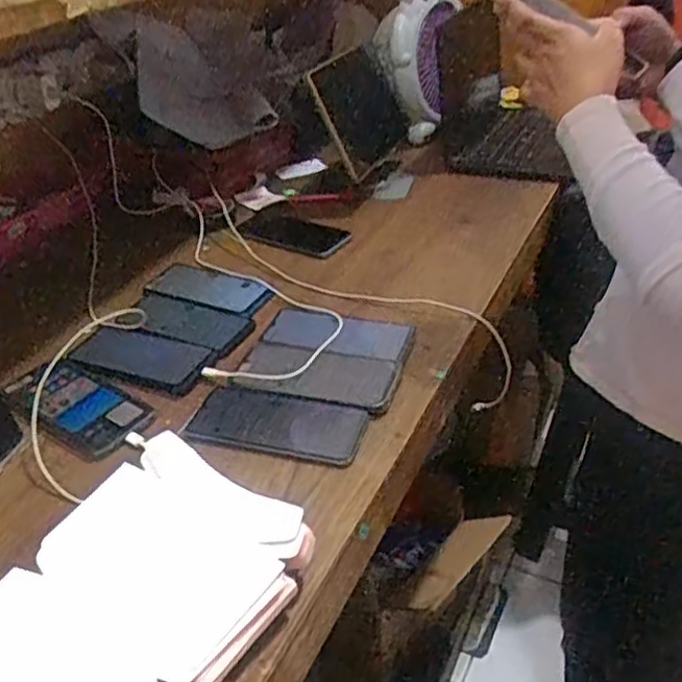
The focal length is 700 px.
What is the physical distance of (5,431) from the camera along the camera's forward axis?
63.9cm

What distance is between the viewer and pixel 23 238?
908 mm

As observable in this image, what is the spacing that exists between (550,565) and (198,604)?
1031 millimetres

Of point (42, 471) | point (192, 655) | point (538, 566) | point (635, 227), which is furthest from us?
point (538, 566)

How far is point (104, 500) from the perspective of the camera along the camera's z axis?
53.9 centimetres

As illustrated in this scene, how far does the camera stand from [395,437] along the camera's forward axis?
24.99 inches

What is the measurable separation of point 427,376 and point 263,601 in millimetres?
311

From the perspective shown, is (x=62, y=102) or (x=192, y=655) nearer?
(x=192, y=655)

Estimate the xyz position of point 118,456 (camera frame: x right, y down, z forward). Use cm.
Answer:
(-20.6, 10.7, 63.2)

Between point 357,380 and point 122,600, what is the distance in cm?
30.3

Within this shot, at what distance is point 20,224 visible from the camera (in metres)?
0.902

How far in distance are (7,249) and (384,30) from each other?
0.696 m

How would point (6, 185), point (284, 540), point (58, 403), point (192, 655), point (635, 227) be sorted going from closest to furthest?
point (192, 655), point (284, 540), point (635, 227), point (58, 403), point (6, 185)

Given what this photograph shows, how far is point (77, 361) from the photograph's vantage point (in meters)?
0.741

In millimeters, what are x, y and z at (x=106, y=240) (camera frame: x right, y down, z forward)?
(-312, -134, 922)

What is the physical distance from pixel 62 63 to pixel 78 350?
42.6 cm

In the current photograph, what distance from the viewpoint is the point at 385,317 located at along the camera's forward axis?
31.68 inches

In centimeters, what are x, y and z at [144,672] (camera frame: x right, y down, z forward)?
(-12.6, 21.3, 43.4)

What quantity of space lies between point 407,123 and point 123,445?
2.710 feet

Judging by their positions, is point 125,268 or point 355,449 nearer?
point 355,449

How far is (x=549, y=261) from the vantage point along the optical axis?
82.7 cm

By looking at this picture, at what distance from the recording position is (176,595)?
48.3cm

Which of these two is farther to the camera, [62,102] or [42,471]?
[62,102]
